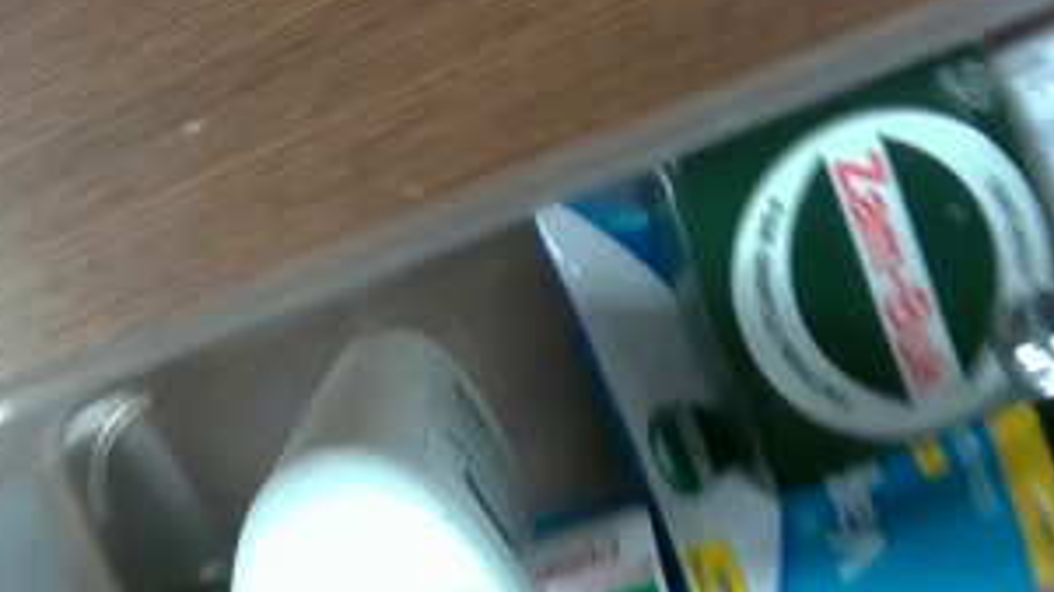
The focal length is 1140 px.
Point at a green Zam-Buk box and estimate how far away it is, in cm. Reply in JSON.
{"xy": [856, 225], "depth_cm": 19.6}
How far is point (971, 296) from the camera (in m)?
0.199
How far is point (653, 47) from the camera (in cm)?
25.2
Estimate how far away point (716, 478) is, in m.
0.230
